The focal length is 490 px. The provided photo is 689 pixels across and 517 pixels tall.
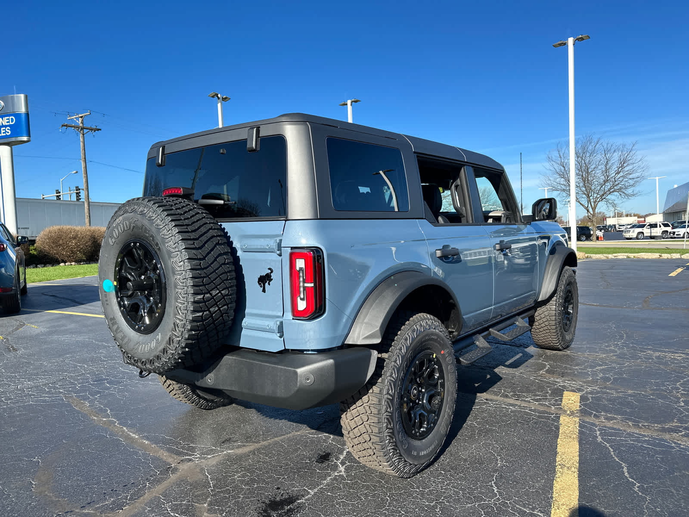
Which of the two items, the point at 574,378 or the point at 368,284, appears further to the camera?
the point at 574,378

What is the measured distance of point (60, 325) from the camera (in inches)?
307

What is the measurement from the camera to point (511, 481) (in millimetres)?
2781

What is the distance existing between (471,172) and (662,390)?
2488 mm

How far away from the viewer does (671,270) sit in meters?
14.5

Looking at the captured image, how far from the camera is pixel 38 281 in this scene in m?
14.9

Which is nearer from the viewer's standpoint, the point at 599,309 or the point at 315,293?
the point at 315,293

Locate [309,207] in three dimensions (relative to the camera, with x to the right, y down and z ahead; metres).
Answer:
(-0.18, -0.26, 2.53)

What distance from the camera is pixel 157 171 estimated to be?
3.60 meters

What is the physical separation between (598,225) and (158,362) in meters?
84.8

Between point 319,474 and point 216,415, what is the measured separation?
4.30ft

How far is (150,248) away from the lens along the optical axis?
2.60 metres

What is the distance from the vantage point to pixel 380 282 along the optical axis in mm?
2785

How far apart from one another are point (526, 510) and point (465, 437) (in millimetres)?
896

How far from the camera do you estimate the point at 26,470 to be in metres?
3.03

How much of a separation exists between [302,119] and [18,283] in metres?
8.32

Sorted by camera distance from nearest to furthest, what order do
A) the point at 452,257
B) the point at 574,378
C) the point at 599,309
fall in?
the point at 452,257
the point at 574,378
the point at 599,309

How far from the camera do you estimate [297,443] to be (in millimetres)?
3375

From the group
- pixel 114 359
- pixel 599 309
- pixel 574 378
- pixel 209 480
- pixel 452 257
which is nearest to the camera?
pixel 209 480

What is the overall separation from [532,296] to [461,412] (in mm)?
1667

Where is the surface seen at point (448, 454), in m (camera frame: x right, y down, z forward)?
(0.66, 1.26, 3.16)

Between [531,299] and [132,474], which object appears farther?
[531,299]

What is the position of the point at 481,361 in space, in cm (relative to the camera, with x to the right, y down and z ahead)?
(148, 111, 532)
